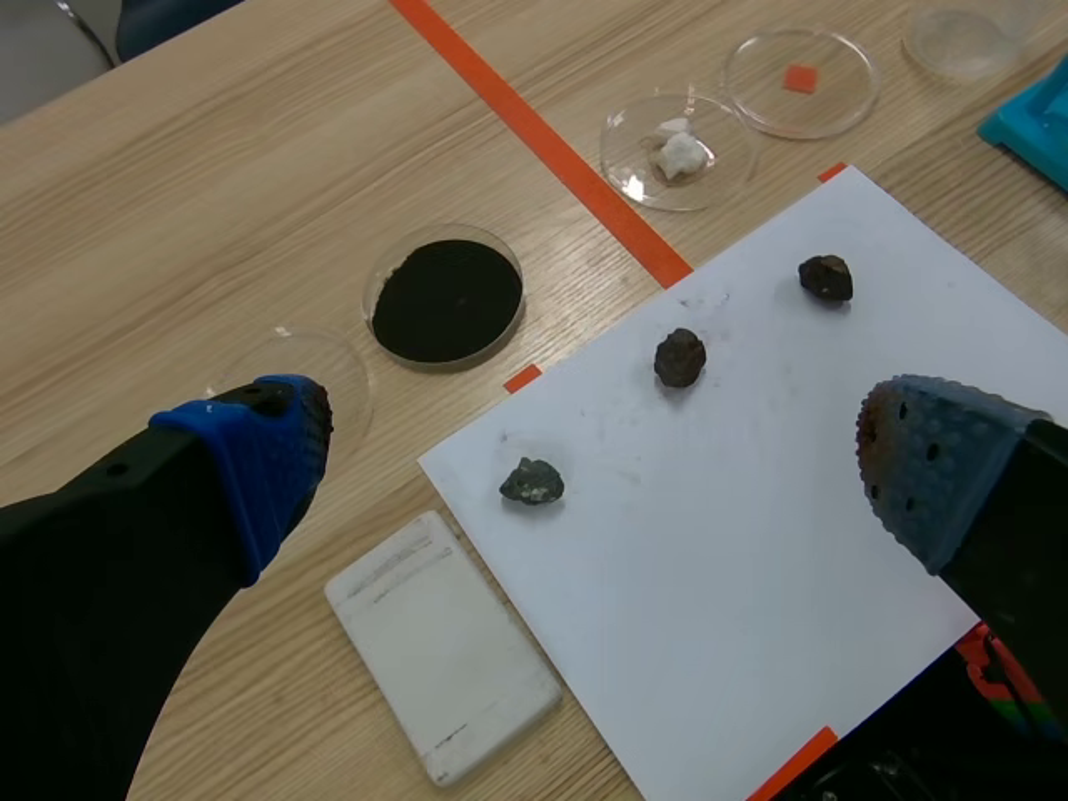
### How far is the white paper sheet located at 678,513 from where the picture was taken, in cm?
30.6 cm

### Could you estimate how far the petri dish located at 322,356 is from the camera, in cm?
35.8 cm

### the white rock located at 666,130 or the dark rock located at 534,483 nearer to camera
The dark rock

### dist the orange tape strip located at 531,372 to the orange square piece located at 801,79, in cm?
26.0 cm

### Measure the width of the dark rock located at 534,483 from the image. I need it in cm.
2.6 cm

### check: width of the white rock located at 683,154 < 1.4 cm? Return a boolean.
False

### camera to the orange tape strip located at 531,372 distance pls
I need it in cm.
34.3 cm

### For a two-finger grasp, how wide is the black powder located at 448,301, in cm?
8.1 cm

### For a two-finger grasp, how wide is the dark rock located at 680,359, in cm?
2.6 cm

